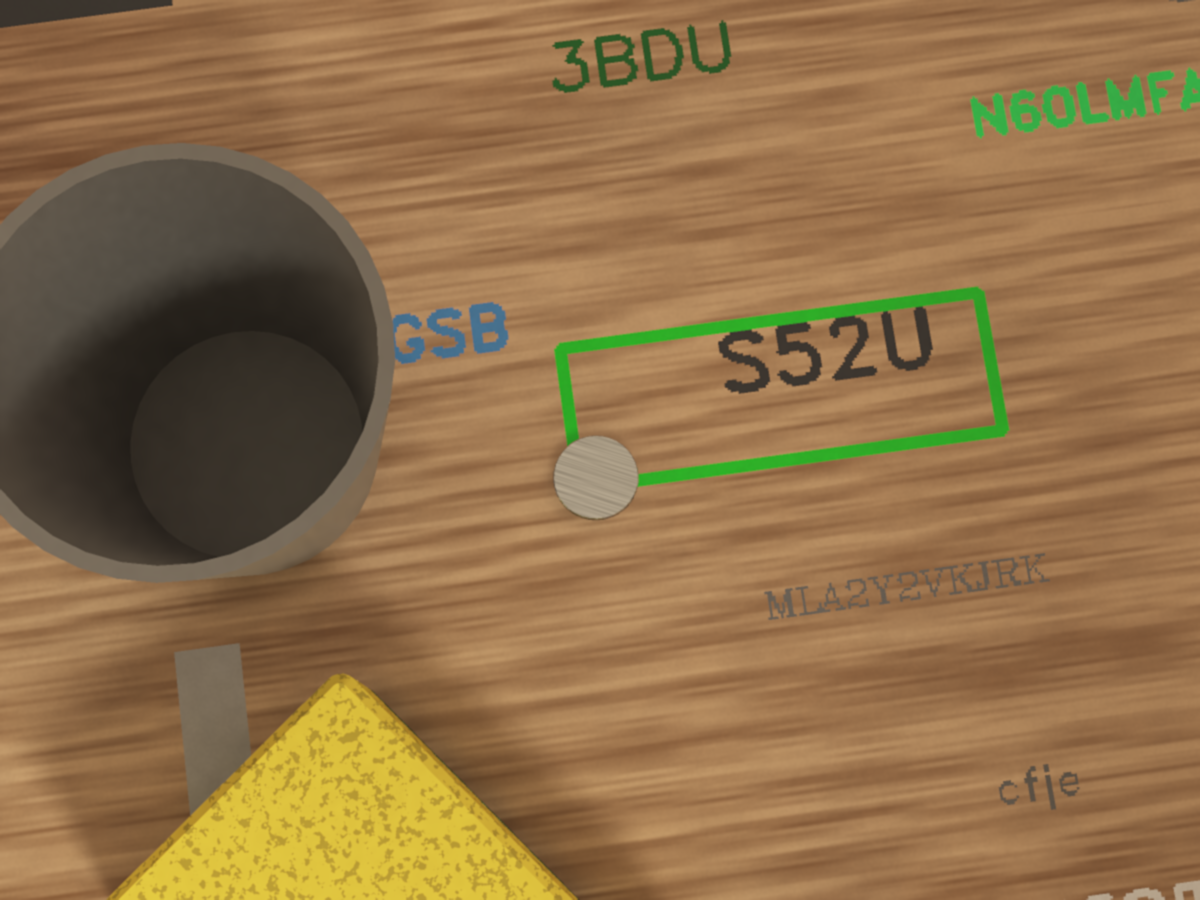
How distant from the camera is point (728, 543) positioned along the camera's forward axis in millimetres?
442

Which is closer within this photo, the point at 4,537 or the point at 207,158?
the point at 207,158

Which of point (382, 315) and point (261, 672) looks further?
point (261, 672)

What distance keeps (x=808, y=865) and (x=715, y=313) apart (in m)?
0.12

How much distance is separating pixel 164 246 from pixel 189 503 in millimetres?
64

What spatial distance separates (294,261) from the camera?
1.322 ft

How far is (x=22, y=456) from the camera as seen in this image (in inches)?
15.03

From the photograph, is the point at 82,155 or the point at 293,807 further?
the point at 82,155

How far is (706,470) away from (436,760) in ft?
0.29

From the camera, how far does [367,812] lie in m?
0.39

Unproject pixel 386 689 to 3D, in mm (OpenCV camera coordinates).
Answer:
(-46, 51, 437)

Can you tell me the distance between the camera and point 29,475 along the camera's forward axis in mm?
380

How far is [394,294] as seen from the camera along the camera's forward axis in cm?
45.3

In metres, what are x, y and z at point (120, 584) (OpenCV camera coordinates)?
(-0.104, 0.029, 0.441)

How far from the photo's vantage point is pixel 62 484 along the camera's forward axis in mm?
395

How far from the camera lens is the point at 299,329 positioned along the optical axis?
1.441ft

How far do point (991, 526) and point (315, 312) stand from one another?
0.15m
